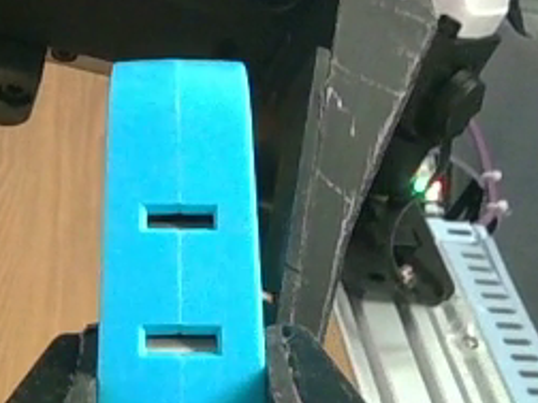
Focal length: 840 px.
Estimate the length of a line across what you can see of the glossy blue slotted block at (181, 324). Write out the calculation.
Real size: about 1.6 cm
Endpoints: (101, 324), (261, 324)
Size in pixels = 261 - 101 = 160 px
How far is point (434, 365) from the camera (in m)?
0.463
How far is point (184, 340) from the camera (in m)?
0.083
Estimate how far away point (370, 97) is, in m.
0.133
